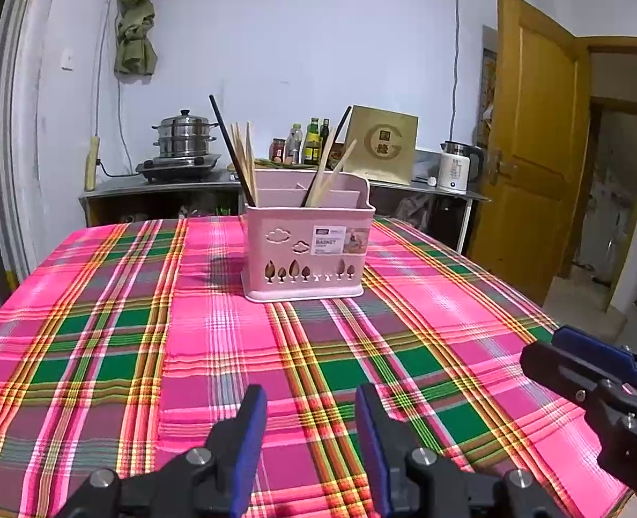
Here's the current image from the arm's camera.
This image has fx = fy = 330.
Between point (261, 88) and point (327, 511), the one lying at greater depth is point (261, 88).
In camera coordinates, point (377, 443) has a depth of 0.08 meters.
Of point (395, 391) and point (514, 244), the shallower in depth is point (395, 391).
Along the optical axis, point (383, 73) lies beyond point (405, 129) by 0.31 meters.
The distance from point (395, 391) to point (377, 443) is 0.19 meters.
